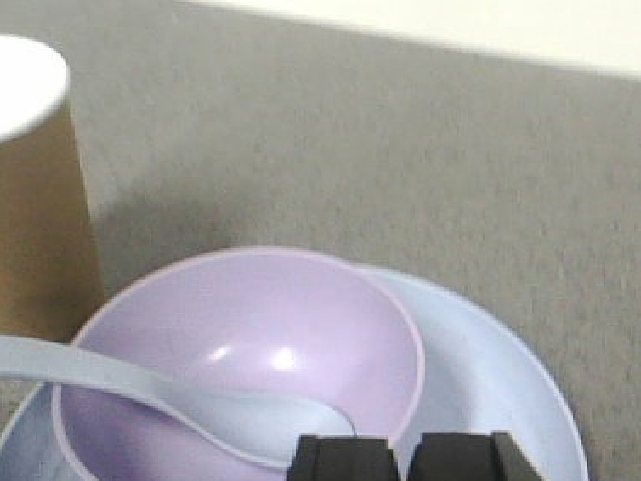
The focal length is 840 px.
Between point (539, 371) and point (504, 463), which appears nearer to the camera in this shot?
point (504, 463)

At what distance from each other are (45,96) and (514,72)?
36.3 cm

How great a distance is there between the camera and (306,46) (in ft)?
2.16

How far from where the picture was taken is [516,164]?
52.3 centimetres

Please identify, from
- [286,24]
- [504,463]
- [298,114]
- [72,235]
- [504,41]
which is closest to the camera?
[504,463]

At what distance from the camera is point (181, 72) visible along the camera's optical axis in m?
0.63

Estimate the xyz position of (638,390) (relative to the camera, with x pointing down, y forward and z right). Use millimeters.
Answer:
(69, 374, 146)

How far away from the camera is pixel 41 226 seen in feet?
1.18

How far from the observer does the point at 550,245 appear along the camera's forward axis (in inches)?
18.05

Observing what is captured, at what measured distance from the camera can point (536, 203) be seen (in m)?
0.49

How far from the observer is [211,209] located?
49.8cm

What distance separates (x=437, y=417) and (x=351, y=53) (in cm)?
36.5

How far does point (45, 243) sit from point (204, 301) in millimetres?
69

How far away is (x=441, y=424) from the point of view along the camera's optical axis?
355 millimetres

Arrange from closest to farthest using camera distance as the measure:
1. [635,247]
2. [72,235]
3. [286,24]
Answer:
1. [72,235]
2. [635,247]
3. [286,24]

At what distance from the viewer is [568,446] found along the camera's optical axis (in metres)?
0.32

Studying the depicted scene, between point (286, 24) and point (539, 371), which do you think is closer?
point (539, 371)

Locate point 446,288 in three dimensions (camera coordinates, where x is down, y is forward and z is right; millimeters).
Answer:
(25, 435, 66)

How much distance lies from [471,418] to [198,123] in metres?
0.31

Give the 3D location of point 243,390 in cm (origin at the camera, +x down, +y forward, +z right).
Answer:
(6.6, 37.2, -3.3)

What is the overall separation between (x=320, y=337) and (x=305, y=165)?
18.2 centimetres

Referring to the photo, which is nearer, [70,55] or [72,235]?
[72,235]

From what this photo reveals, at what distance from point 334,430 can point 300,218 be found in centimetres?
16.9
